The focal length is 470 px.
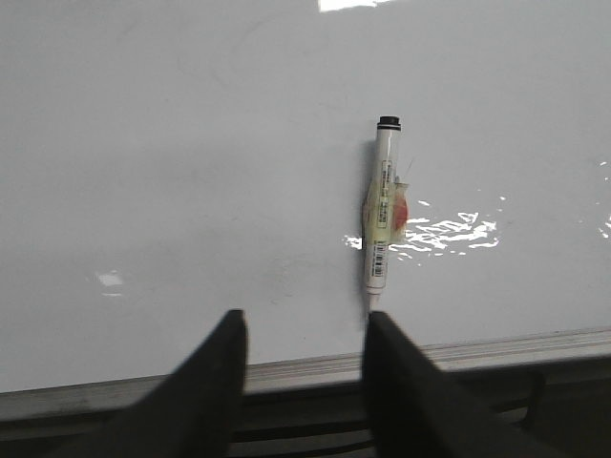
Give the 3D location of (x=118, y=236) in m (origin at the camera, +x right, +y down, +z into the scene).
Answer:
(-0.130, 0.018, 0.328)

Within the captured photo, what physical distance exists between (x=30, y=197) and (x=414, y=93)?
27.5 centimetres

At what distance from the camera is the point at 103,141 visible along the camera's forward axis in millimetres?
327

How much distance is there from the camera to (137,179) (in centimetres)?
32.7

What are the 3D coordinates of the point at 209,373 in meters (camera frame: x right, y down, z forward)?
(-0.018, 0.031, 0.089)

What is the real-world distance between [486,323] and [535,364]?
0.041 meters

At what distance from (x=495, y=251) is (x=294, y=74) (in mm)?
184

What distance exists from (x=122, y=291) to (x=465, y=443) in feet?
0.995

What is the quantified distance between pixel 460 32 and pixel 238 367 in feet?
0.950

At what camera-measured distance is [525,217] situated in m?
0.326

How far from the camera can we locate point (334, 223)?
1.073 ft

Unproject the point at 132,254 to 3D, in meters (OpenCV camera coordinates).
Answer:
(-0.121, 0.031, 0.328)

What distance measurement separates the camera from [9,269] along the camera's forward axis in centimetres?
32.9

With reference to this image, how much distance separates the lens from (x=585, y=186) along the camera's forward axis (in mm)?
326

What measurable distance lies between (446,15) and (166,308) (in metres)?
0.278

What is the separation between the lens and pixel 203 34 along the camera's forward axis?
325 mm

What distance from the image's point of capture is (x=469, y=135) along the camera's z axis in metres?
0.325

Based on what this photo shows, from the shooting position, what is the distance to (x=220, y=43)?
1.067 feet
